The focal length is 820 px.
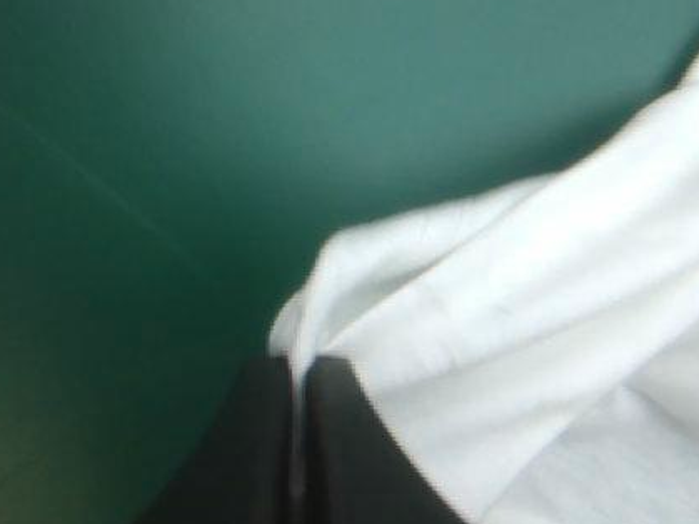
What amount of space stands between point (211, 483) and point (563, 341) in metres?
0.120

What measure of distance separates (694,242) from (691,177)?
0.016m

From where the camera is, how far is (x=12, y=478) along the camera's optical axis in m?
0.235

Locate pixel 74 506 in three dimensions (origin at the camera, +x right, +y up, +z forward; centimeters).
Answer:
(-7.8, -6.9, 23.7)

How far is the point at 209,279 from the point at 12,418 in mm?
68

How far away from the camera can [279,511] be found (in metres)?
0.091

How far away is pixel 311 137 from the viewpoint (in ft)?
0.753

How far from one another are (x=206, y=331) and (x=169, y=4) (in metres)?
0.093

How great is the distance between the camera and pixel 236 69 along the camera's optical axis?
0.741 feet

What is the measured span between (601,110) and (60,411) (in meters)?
0.175

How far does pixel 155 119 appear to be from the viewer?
0.743ft

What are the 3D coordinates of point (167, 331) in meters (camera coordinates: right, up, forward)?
(-0.052, -0.020, 0.235)

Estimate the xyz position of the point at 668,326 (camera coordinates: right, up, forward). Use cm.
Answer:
(7.1, -1.4, 19.2)

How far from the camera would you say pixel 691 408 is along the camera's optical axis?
0.694 feet

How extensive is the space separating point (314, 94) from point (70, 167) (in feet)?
0.235

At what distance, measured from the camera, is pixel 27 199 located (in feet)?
0.745

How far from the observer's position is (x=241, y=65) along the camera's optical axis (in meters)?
0.226

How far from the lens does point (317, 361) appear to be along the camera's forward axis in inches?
4.53
